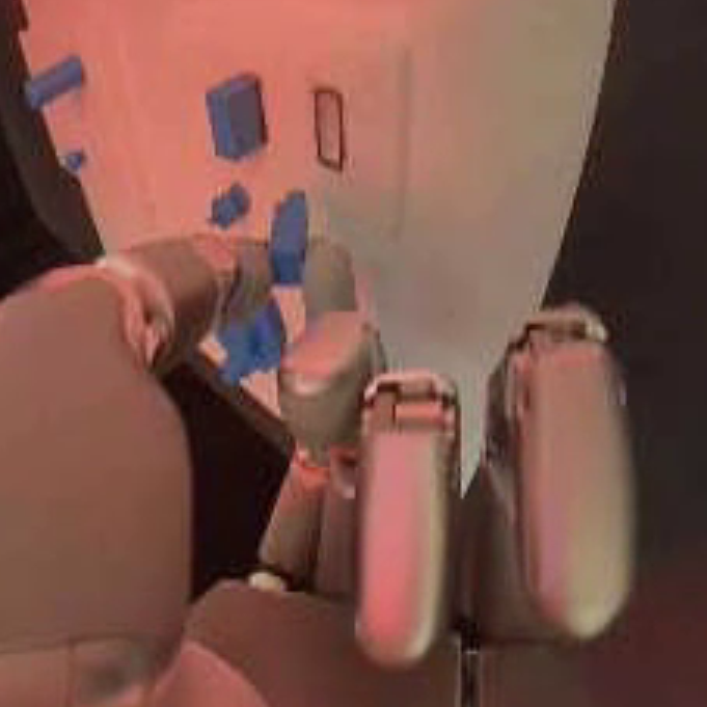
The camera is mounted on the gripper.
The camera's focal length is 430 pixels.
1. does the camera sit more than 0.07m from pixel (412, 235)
yes
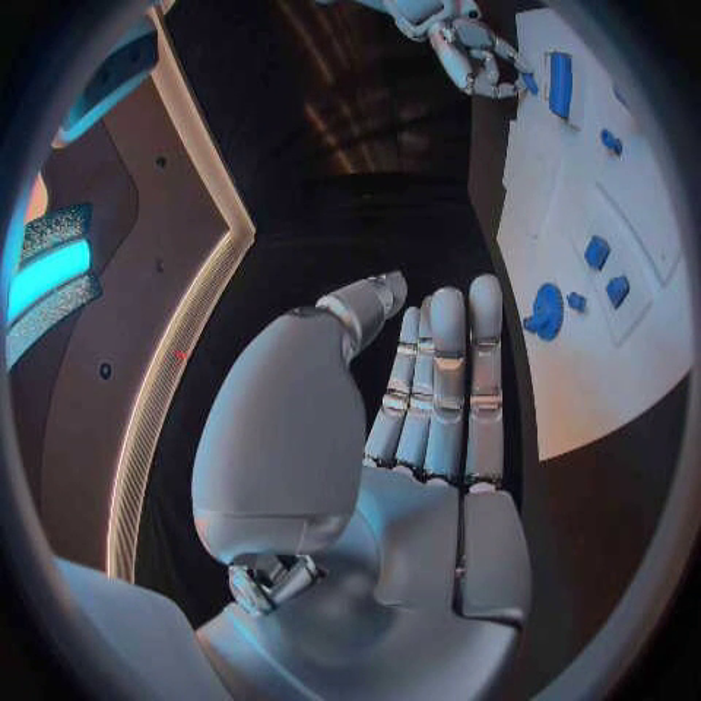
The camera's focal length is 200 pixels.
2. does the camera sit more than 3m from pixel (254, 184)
no
